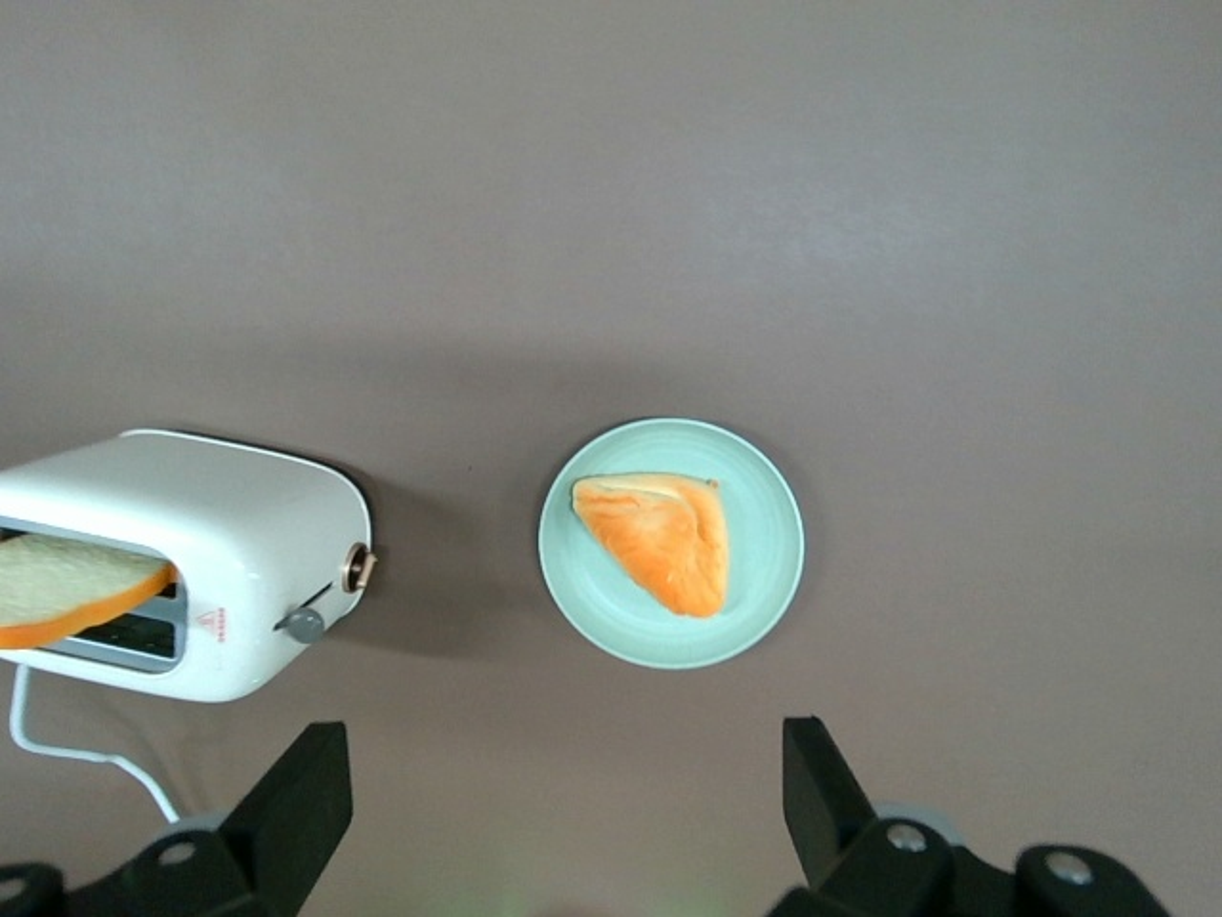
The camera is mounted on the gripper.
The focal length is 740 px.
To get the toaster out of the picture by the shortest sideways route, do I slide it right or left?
left

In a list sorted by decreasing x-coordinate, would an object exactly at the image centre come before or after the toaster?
before

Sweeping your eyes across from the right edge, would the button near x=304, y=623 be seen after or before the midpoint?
after

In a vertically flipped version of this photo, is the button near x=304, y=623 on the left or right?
left

